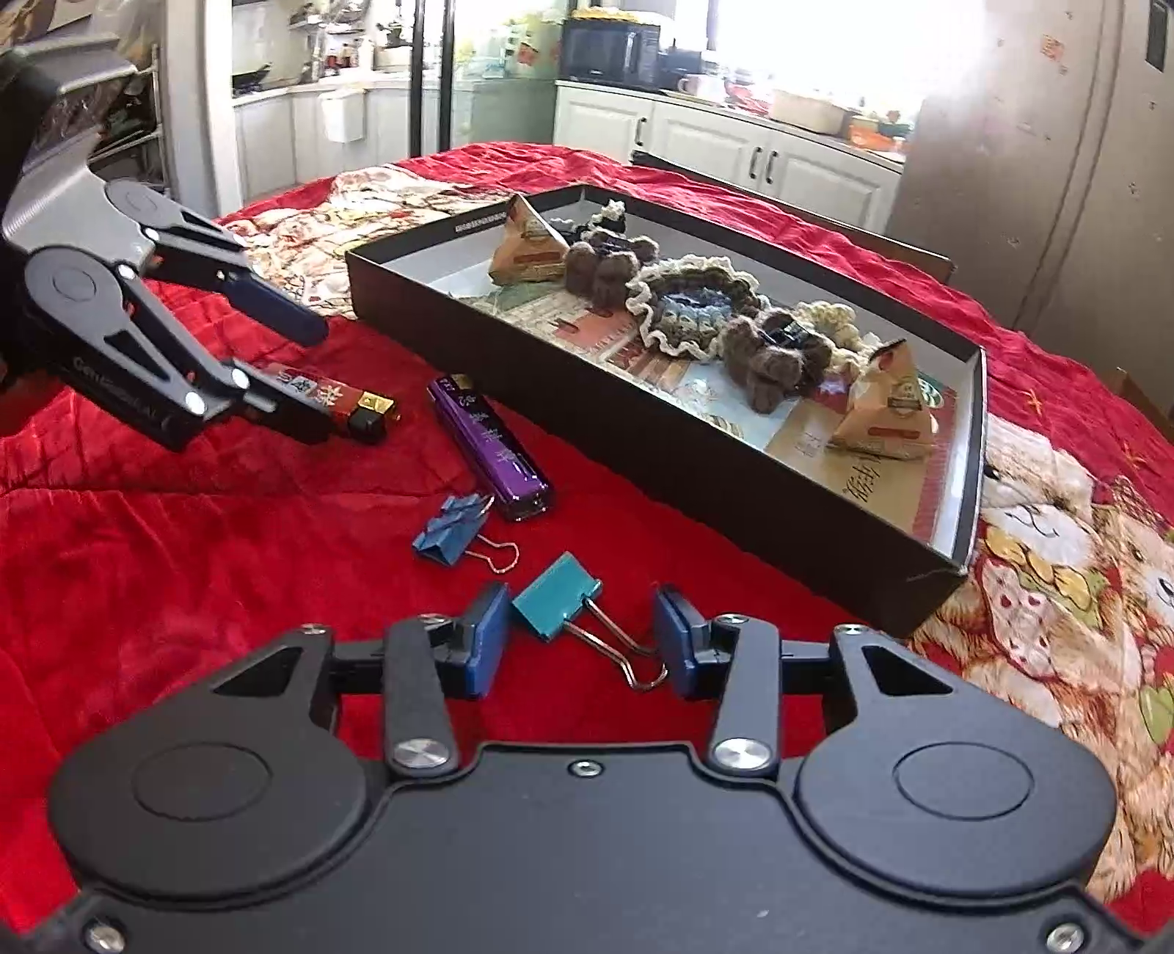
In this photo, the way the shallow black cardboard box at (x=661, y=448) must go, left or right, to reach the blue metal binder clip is left.
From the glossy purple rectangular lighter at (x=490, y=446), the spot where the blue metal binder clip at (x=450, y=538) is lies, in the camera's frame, 8 mm left, 31 mm down and 32 mm back.
